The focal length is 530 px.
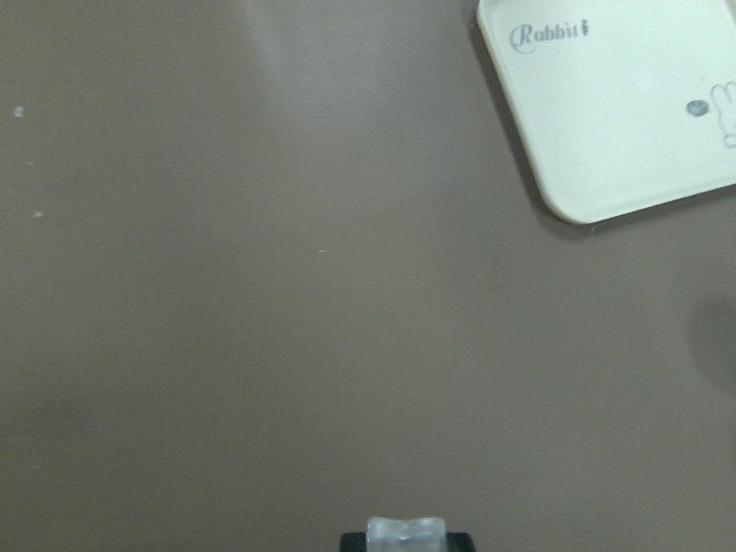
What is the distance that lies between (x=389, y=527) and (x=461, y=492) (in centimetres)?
21.2

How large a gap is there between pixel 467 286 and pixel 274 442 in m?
0.173

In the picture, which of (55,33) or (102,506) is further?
(55,33)

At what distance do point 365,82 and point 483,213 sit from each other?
13.6 centimetres

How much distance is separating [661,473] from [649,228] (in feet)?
0.641

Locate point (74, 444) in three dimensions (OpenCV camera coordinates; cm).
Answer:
(-16.8, 9.4, 30.4)

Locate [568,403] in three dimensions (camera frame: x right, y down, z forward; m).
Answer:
(0.146, 0.091, 0.391)

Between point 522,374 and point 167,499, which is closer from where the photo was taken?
point 167,499

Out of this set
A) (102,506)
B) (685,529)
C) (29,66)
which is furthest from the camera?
(685,529)

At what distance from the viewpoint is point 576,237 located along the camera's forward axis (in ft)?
1.404

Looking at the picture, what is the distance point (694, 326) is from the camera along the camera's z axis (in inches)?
17.23

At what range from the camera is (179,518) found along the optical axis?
1.015ft

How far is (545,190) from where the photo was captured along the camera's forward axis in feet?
1.387

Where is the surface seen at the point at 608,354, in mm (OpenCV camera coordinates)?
(184, 58, 410)

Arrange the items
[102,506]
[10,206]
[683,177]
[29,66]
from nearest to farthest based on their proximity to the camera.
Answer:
[102,506]
[10,206]
[29,66]
[683,177]

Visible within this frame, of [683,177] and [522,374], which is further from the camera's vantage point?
[683,177]

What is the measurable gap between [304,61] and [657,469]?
1.323ft

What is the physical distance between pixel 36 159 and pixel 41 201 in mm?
29

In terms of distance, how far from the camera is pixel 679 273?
17.57 inches

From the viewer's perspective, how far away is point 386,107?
0.411m

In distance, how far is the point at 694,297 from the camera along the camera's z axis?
0.445 meters

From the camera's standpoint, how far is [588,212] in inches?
17.09

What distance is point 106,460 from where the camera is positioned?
306mm
